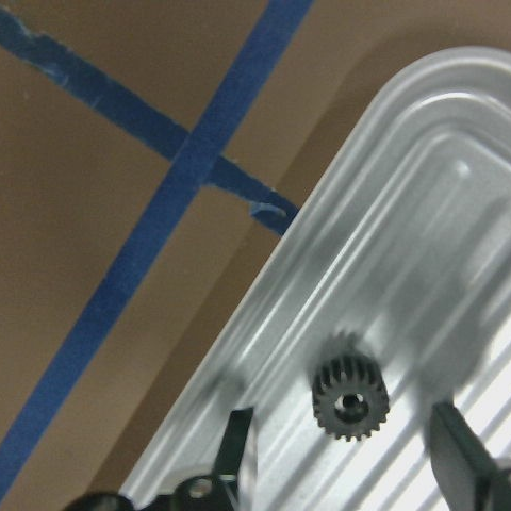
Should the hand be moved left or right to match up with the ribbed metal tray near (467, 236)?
Confirmed: right.

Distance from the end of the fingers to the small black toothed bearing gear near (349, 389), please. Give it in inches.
1.1 in, roughly.

